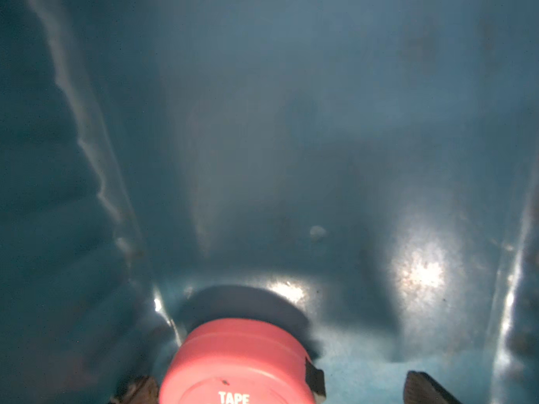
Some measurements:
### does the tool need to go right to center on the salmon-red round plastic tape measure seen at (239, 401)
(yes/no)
No

